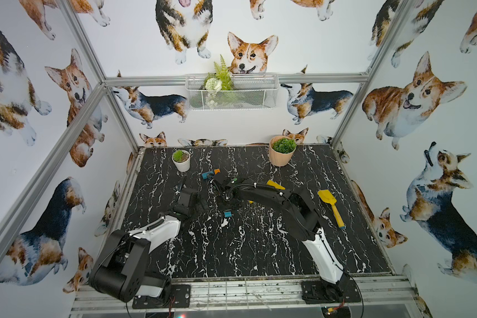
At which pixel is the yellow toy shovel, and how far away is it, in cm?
(325, 195), 100.5 cm
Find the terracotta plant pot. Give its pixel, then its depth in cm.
(282, 149), 107.6 cm
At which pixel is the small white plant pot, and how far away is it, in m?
(181, 158), 1.067 m
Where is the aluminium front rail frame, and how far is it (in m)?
(379, 293), 0.767 m
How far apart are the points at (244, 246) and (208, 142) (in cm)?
64.7
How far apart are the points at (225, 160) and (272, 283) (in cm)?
64.1
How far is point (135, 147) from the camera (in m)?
1.242
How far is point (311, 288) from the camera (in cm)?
76.2
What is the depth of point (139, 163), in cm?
119.6
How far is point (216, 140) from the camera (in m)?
1.256
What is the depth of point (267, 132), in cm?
121.6
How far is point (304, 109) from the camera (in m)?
1.101
